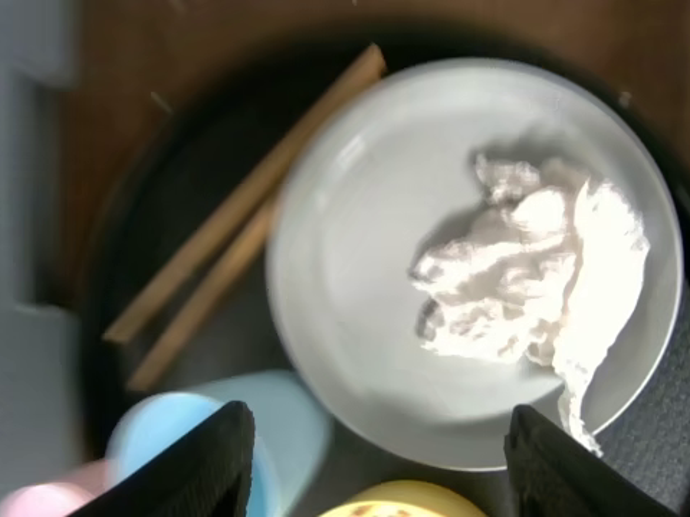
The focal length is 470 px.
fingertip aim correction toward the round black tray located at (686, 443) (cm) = 14.4 to the right / 9.8 down
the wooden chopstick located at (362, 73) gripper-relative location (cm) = 1.0 to the left / 5.5 up / 22.3 forward
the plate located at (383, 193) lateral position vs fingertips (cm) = 0.2 to the right
